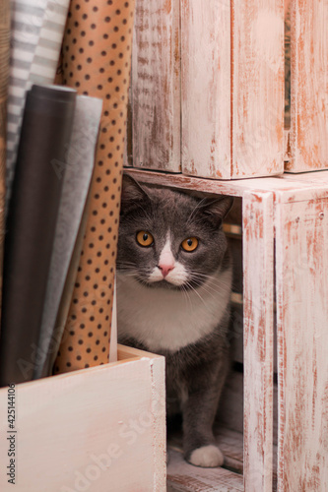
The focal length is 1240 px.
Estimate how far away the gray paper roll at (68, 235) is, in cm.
81.6
